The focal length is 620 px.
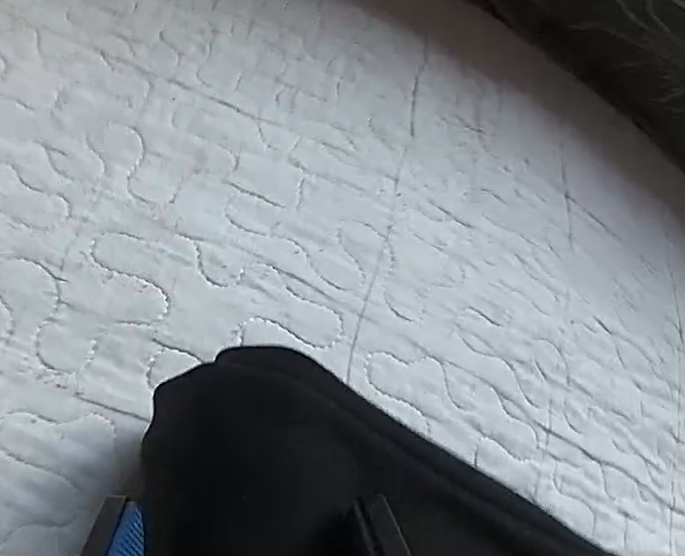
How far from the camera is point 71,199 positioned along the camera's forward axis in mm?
190

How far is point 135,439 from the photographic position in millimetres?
165

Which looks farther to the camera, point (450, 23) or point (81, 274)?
point (450, 23)

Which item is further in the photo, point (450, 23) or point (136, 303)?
point (450, 23)

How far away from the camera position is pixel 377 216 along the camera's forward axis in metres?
0.249

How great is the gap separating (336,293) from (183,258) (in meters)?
0.056

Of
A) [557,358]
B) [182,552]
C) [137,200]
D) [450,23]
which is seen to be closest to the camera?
[182,552]

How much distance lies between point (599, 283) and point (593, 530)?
0.127 m

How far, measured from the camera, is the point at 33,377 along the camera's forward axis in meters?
0.159

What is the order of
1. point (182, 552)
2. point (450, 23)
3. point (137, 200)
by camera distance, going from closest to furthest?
point (182, 552) < point (137, 200) < point (450, 23)

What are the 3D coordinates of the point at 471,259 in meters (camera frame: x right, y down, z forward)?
(0.056, -0.009, 0.264)

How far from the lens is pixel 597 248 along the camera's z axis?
1.042 feet

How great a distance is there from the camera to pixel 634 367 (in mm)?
293

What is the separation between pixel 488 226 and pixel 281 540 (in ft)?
0.639

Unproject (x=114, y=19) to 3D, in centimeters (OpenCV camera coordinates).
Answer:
(-9.4, -11.5, 23.9)

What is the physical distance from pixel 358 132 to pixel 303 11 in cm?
8.2

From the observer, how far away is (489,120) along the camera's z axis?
321 mm

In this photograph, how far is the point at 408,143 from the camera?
28.0 cm

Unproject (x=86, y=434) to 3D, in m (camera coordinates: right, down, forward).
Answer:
(-0.072, 0.043, 0.160)

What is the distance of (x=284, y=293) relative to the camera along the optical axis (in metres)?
0.210

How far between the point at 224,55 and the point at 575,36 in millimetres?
297

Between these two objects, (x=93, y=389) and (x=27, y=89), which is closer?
(x=93, y=389)

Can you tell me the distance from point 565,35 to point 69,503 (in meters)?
0.447
